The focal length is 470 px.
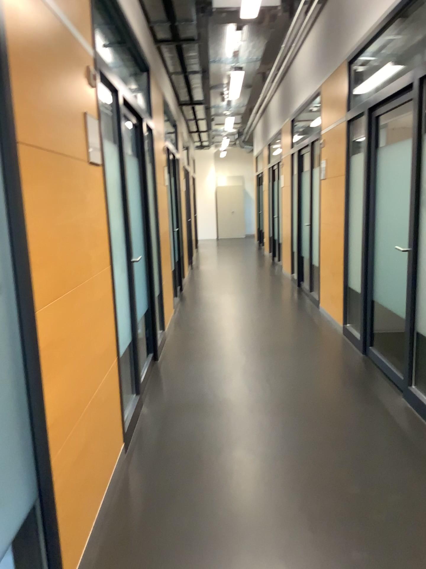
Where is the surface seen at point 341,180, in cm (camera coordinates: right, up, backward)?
(124, 100, -458)

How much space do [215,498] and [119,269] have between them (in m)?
1.45

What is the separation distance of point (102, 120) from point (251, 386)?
6.90 feet

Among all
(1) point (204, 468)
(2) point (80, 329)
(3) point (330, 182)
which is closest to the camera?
(2) point (80, 329)

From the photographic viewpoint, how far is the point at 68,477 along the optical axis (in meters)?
1.69

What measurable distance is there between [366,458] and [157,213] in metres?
3.04

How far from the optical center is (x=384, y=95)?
3.40 metres

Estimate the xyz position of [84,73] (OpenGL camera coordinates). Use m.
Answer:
(-0.58, 0.93, -2.11)

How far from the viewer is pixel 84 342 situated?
6.44 ft

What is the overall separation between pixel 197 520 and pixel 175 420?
99cm

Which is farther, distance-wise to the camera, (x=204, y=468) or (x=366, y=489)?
(x=204, y=468)

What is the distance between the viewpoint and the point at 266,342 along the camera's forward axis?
15.0 feet

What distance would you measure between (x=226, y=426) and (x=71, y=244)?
1.64 m

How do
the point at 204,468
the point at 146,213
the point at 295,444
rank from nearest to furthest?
the point at 204,468 < the point at 295,444 < the point at 146,213

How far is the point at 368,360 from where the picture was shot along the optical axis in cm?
402

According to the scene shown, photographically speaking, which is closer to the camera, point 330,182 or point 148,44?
point 148,44

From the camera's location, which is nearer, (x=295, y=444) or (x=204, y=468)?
(x=204, y=468)

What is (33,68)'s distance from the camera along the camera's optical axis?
1496 millimetres

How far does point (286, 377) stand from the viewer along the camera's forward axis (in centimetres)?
367

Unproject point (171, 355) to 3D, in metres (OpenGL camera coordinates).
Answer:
(-0.39, -0.66, -4.31)

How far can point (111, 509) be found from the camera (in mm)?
2170

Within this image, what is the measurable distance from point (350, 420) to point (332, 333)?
6.30 ft

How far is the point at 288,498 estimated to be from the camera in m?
2.21
